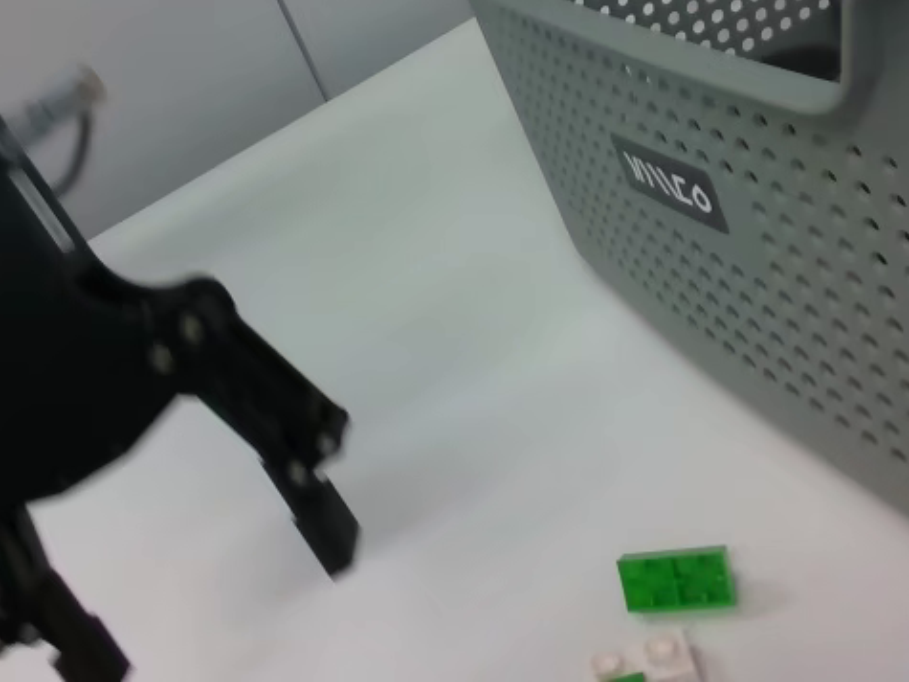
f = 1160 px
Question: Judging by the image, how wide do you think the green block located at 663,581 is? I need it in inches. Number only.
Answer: 0.7

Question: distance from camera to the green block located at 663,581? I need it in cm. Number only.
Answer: 35.5

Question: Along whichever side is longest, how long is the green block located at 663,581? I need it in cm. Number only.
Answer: 3.2

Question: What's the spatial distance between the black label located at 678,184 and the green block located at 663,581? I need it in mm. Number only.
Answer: 121

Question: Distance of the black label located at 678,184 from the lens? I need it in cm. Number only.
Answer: 35.1

